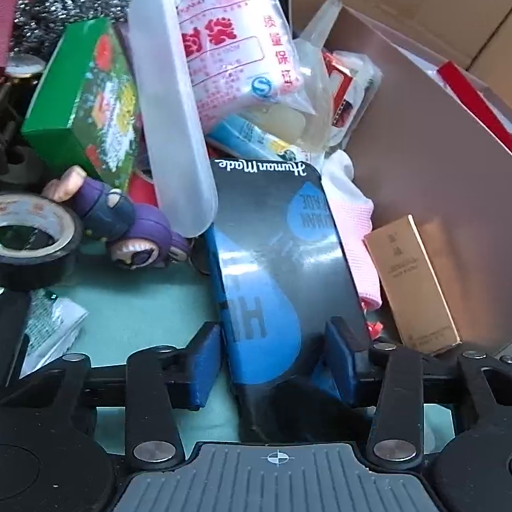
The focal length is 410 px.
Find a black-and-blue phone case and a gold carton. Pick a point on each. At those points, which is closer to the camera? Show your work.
Black-and-blue phone case: pixel (274, 246), depth ≈ 18.5 cm
Gold carton: pixel (413, 284), depth ≈ 22.2 cm
Comparison: 18.5 < 22.2
Closer: black-and-blue phone case
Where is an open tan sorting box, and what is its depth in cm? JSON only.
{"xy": [449, 148], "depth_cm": 23.3}
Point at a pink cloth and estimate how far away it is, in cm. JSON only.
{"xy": [360, 213], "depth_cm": 25.9}
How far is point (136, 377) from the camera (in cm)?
8.7
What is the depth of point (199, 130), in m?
0.183
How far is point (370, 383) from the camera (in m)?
0.102
